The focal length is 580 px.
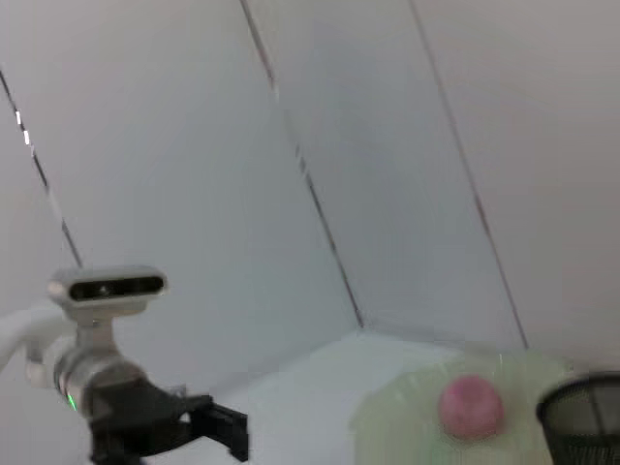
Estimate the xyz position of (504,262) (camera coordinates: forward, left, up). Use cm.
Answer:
(69.0, -22.0, -3.3)

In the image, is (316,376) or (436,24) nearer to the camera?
(436,24)

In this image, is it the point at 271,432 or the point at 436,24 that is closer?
the point at 436,24

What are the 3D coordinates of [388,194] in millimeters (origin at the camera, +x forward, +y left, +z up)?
(848, -105, 58)

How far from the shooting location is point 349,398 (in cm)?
81.2

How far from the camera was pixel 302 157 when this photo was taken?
1.045m

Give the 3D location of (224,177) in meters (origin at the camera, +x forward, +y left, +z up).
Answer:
(1.006, 0.158, 0.097)

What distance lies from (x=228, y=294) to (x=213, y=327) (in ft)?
0.204

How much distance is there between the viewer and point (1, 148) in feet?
2.908

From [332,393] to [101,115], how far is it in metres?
0.561

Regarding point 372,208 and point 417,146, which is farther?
point 372,208

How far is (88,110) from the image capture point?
92.9 cm

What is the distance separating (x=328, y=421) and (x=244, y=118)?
1.740 feet

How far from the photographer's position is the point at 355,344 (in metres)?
1.030

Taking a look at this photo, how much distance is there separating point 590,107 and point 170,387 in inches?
29.71

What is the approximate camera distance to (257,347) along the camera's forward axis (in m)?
1.032

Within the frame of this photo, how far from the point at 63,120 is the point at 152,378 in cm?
43.3

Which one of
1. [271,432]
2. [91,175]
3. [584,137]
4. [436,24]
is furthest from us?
[91,175]

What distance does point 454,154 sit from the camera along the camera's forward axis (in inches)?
27.39

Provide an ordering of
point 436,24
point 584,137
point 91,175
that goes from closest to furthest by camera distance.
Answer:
point 584,137 → point 436,24 → point 91,175

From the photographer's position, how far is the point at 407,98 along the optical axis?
2.402 feet

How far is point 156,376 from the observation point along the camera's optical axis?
96.8cm

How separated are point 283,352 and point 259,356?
4.4cm
